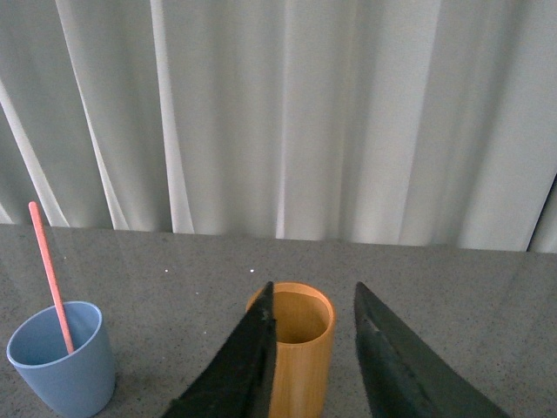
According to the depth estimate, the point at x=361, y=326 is 8.7 centimeters from the camera.
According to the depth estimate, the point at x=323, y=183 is 59.0 centimeters from the camera.
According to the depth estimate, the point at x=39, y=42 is 52.2 centimeters from the camera.
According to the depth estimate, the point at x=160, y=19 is 45.8 centimeters from the camera.
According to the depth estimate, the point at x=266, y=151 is 58.0 centimeters from the camera.
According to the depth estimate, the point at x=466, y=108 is 51.1 centimeters from the camera.
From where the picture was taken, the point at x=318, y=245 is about 63.1 centimeters away.
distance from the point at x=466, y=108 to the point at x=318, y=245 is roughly 32.1 centimeters
